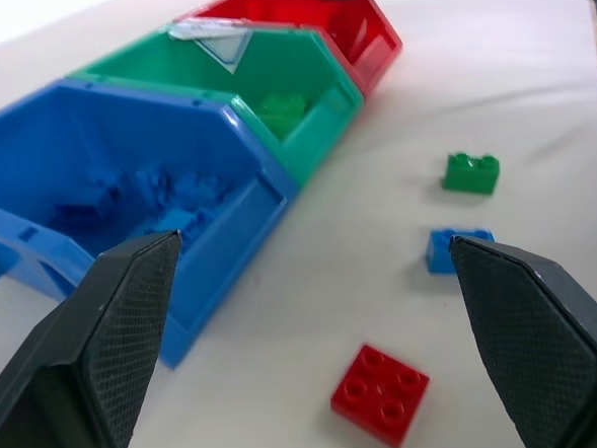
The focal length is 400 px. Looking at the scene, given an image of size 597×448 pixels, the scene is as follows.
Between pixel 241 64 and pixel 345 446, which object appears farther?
pixel 241 64

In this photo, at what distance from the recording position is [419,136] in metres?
0.327

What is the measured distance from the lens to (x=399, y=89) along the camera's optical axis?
391mm

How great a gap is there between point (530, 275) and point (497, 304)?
0.011m

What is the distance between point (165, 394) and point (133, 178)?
157 millimetres

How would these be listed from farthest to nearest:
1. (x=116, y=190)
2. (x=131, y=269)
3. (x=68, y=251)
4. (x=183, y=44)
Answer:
(x=183, y=44) > (x=116, y=190) > (x=68, y=251) > (x=131, y=269)

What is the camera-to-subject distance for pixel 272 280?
0.755 ft

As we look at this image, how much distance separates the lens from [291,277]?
0.757 ft

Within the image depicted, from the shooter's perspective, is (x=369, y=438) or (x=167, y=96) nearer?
(x=369, y=438)

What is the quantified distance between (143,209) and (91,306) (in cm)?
22.1

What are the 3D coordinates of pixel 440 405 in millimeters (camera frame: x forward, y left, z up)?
(170, -60, -77)

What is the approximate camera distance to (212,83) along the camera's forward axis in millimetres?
346

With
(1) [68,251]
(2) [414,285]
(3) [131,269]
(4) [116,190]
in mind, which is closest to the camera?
(3) [131,269]

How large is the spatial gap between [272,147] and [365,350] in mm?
123

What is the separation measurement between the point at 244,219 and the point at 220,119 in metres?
0.058

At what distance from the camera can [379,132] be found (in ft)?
1.103

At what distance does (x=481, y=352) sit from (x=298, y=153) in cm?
18.1

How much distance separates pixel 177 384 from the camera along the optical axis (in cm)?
18.8

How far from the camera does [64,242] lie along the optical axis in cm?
15.1

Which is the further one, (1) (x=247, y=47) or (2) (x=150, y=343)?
(1) (x=247, y=47)

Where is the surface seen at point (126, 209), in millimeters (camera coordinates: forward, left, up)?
(271, 119, 10)

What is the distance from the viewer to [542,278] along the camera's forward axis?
0.238ft

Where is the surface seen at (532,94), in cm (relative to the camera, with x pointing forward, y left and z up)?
(35.9, -20.9, 11.6)
